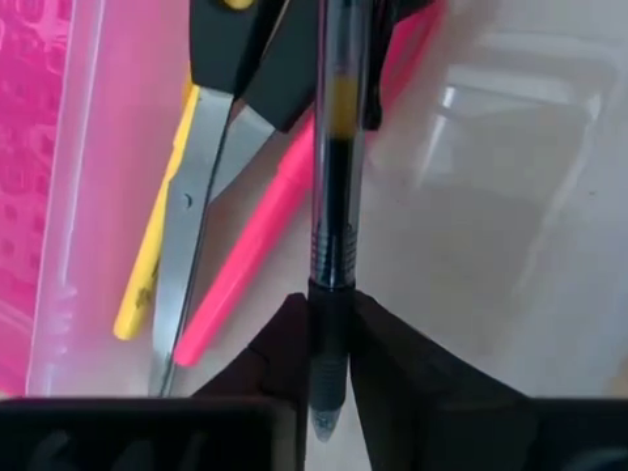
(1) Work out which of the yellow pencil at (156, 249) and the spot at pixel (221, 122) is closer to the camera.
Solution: The spot at pixel (221, 122) is closest.
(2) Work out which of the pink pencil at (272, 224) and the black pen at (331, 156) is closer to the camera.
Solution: The black pen is closest.
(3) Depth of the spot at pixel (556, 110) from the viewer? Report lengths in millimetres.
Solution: 94 millimetres.
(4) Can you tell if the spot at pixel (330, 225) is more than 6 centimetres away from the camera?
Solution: yep
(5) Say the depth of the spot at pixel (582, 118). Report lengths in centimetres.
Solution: I'd say 9.3 centimetres.
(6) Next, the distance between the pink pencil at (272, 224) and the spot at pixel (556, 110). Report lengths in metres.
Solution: Just about 0.070 metres.
